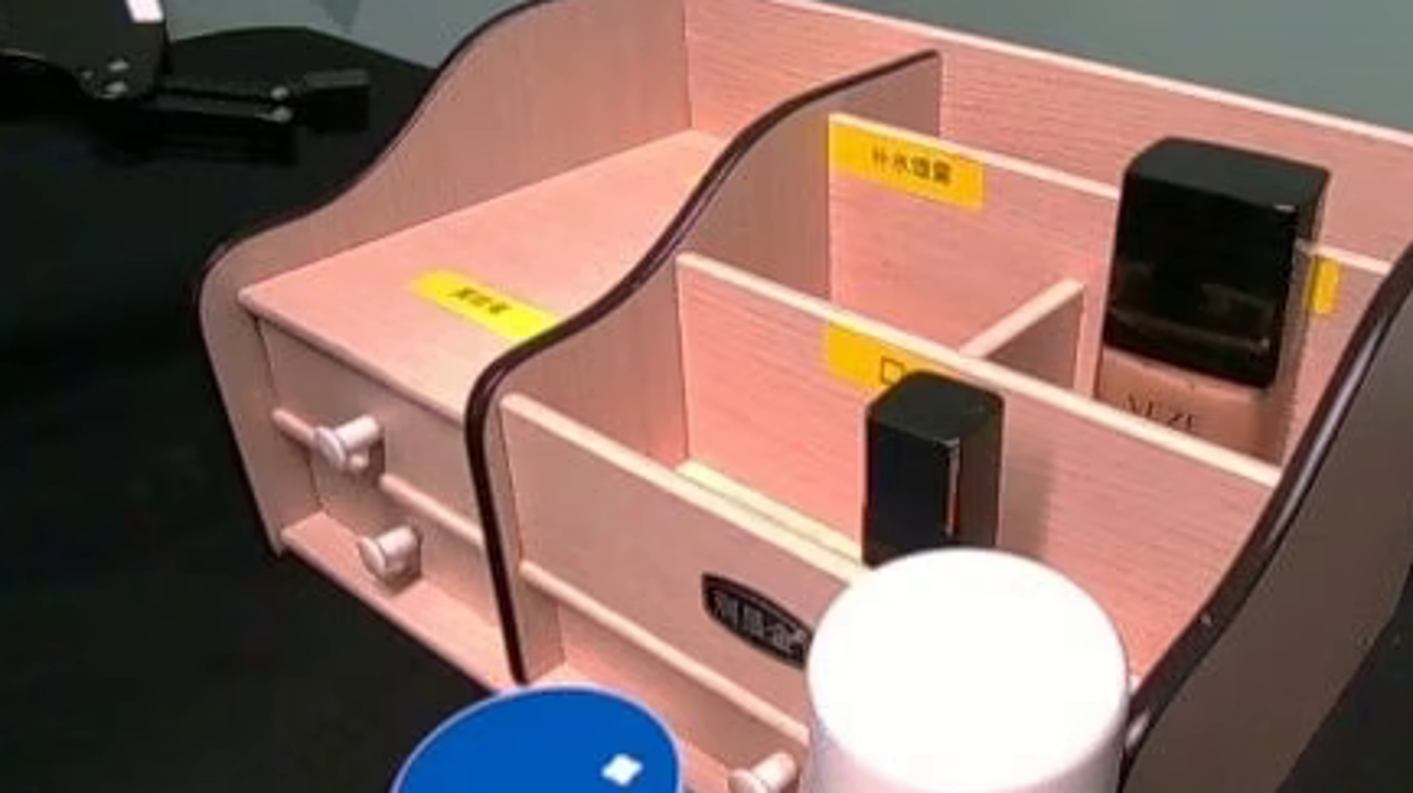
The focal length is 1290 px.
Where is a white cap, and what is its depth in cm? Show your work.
Location: (961, 667)
Edges: (814, 734), (1120, 734)
Size in pixels = 1120 - 814 = 306 px
Real size: about 3.2 cm
Depth = focal length * real size / size in pixels = 1290 * 3.2 / 306 = 13.5 cm
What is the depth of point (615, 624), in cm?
29.4
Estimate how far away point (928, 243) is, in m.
0.34
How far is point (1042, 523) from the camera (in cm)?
27.8
